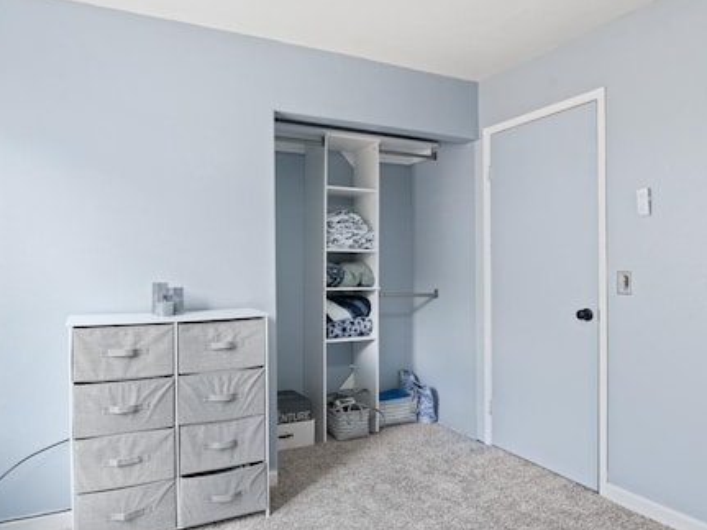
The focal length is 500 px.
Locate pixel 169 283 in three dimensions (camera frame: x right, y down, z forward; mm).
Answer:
(-917, 90, 2425)

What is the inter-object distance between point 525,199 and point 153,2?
7.46 ft

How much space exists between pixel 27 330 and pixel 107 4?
1.54 m

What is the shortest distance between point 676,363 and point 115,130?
9.19 feet

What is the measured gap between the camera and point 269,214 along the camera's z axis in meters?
2.67

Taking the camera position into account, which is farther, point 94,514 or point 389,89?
point 389,89

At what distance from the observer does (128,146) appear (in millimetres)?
2327

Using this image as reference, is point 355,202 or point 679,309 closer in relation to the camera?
point 679,309

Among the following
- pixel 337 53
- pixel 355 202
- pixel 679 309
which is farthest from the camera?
pixel 355 202

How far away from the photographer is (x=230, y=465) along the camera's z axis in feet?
7.43

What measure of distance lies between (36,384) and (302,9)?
6.93 ft

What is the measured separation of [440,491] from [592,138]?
6.60 feet

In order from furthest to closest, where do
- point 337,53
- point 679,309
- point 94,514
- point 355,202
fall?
point 355,202
point 337,53
point 679,309
point 94,514

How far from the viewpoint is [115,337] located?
2.01m

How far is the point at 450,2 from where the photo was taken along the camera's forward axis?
235cm

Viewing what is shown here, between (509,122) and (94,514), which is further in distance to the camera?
(509,122)

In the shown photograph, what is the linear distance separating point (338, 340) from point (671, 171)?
80.8 inches

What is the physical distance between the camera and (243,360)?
90.7 inches

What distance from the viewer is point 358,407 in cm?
345

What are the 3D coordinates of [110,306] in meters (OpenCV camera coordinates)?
(-1.15, 0.19, 2.28)

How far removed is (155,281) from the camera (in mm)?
2382

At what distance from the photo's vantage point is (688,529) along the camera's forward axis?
7.52 feet

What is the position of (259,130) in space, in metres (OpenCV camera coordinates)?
(-0.51, -0.72, 2.64)
